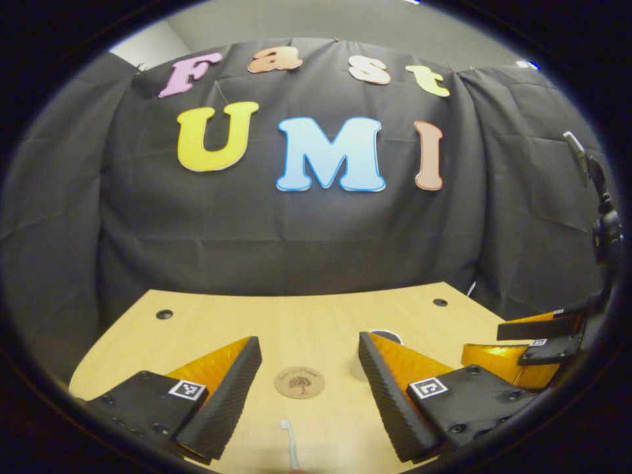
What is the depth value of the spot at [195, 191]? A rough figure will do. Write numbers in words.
six hundred ninety-one millimetres

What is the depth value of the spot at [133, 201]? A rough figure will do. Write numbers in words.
six hundred thirty-eight millimetres

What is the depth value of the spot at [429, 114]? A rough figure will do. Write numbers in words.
seven hundred seven millimetres

